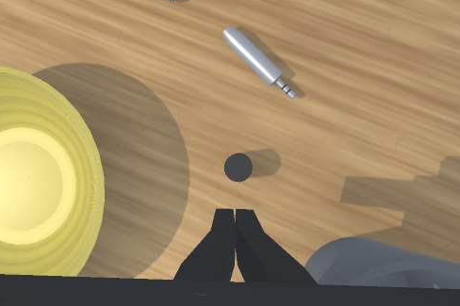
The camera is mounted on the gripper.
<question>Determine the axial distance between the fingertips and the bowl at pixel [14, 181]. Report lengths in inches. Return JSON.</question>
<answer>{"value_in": 2.8}</answer>
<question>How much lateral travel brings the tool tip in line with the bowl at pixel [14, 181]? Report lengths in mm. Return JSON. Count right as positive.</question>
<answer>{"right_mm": -127}</answer>
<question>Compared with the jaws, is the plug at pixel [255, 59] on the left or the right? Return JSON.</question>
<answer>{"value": "right"}</answer>
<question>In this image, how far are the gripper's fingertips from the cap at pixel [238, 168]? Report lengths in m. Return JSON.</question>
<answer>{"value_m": 0.051}</answer>
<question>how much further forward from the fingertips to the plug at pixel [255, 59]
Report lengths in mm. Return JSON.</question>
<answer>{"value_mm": 69}</answer>
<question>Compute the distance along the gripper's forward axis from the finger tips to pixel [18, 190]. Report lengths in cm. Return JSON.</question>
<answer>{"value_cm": 7.0}</answer>
